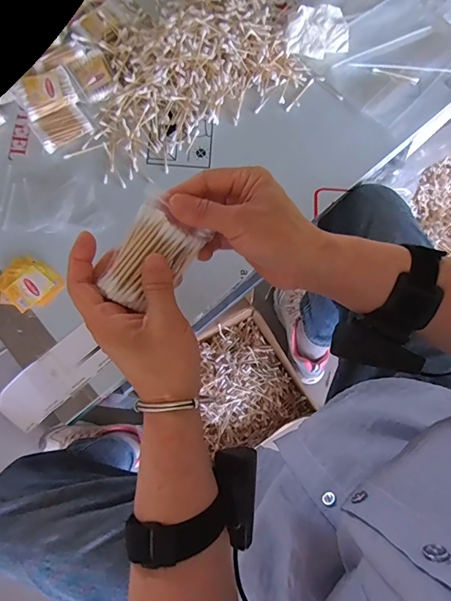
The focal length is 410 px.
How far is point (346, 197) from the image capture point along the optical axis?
23.53 inches

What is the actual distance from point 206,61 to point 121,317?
1.471 feet

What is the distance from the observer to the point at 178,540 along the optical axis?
27.3 centimetres

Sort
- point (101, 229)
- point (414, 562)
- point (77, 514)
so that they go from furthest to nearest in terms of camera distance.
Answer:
point (101, 229), point (77, 514), point (414, 562)

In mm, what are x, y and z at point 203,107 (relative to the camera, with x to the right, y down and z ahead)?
(-32, -276, 587)

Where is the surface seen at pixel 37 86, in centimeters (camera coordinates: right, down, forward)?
(-25.1, -28.6, 55.1)

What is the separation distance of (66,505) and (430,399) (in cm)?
39.9

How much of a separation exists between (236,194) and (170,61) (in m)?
0.367

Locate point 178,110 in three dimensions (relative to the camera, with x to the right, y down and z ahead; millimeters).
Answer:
(-67, -271, 587)

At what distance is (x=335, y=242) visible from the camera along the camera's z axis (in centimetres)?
29.3

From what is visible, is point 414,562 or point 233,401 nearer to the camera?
point 414,562

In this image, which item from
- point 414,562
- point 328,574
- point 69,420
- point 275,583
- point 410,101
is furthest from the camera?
point 410,101

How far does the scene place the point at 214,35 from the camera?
1.903 feet

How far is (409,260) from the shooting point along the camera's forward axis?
0.307m

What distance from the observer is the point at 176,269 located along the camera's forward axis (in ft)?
1.103

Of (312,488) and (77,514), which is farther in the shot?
(77,514)

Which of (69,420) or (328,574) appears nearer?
(328,574)

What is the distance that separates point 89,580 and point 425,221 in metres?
0.883

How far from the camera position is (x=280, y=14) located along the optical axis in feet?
2.119

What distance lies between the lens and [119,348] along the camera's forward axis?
29.0 centimetres

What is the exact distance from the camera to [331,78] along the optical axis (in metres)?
0.616

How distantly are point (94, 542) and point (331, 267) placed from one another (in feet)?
1.193

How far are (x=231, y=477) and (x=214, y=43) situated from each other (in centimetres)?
56.3
